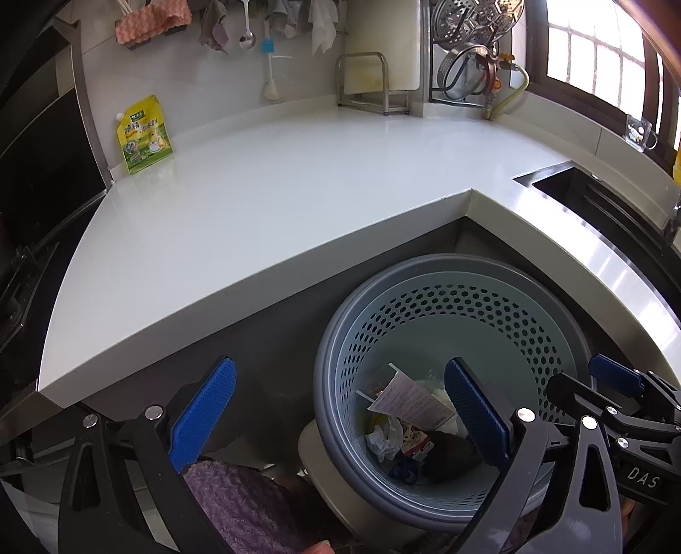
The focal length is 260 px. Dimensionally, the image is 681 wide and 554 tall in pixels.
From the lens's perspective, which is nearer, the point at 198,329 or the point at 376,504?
the point at 376,504

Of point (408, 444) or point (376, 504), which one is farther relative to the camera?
point (408, 444)

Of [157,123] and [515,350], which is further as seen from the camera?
[157,123]

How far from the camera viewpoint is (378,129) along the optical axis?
421mm

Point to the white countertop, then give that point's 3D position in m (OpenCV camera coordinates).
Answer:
[276, 205], at (-0.060, -0.075, 0.231)

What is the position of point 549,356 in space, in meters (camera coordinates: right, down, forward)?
(0.234, 0.080, 0.215)

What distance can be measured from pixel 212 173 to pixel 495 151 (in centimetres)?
46.6

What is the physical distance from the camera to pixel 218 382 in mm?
93

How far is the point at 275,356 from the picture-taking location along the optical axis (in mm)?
250

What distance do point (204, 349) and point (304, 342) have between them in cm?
10.7

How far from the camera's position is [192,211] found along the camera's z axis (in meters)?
0.244

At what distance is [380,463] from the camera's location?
1.022 feet

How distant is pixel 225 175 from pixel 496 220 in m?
0.336

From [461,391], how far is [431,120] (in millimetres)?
622

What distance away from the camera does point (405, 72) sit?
1.348 feet

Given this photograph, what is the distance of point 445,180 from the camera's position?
26.0 cm

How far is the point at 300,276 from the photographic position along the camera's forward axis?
0.639 feet

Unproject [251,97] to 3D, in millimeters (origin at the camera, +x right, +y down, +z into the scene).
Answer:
(-232, -491, 525)
